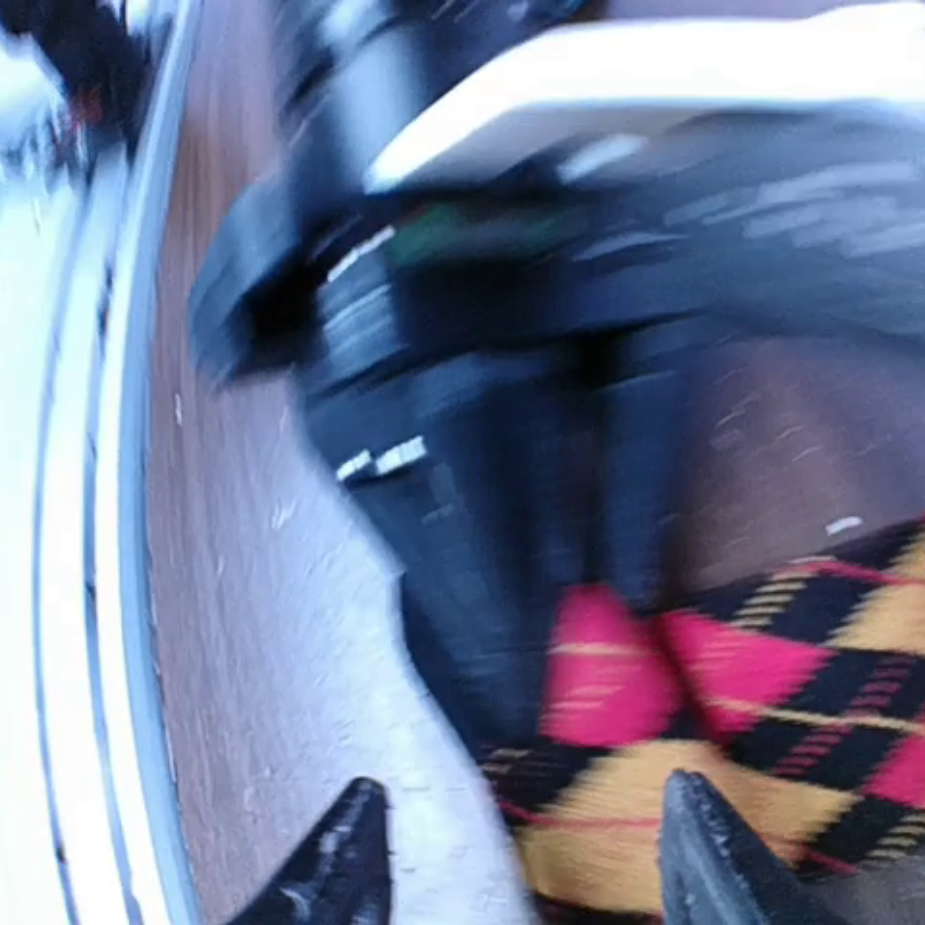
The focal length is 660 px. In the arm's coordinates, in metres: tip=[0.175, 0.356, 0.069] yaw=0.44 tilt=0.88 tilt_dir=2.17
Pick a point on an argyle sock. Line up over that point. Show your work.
Argyle sock: at (889, 692)
Where the gripper would land: (554, 798)
Offset right in the image ≈ 0.074 m
Offset up in the image ≈ 0.015 m
Image right, in the arm's axes = (cos(yaw), sin(yaw)) = (cos(0.44), sin(0.44)) = (0.905, 0.426)
Image up, in the arm's axes = (-sin(yaw), cos(yaw)) = (-0.426, 0.905)
Move = offset right × image right + offset up × image up = 0.074 × (0.905, 0.426) + 0.015 × (-0.426, 0.905) = (0.061, 0.045) m
New position = tip + move = (0.175, 0.356) + (0.061, 0.045) = (0.236, 0.401) m
Length of the move = √(0.061² + 0.045²) = 0.076 m
Lined up already (within 0.02 m)? 0.076 ≥ 0.02, so no
